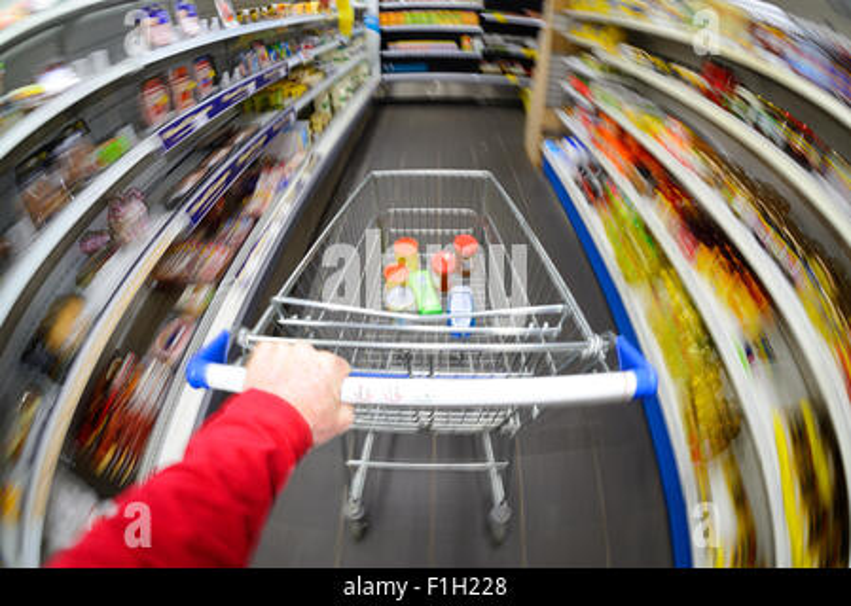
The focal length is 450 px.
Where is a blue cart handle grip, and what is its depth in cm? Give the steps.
Pixel: (455, 389)
Opposite edges: (186, 377), (652, 389)
Size in the image = √((652 - 186)² + (389 - 377)²) = 466 px
Real size ≈ 57.2 cm
Distance from the camera = focal length · real size / size in the image = 450 · 57.2 / 466 = 55.2 cm
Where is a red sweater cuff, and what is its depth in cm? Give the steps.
Pixel: (277, 419)
Opposite edges: (243, 392), (311, 445)
Size in the image = √((311 - 243)² + (445 - 392)²) = 86 px
Real size ≈ 9.4 cm
Distance from the camera = focal length · real size / size in the image = 450 · 9.4 / 86 = 49.2 cm
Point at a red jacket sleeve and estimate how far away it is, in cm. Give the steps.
Pixel: (203, 493)
Opposite edges: (54, 567), (304, 419)
Size in the image = √((304 - 54)² + (567 - 419)²) = 291 px
Real size ≈ 28.4 cm
Distance from the camera = focal length · real size / size in the image = 450 · 28.4 / 291 = 43.9 cm
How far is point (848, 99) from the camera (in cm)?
74.4
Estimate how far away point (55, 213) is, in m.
0.780
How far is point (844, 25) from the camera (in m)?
0.783
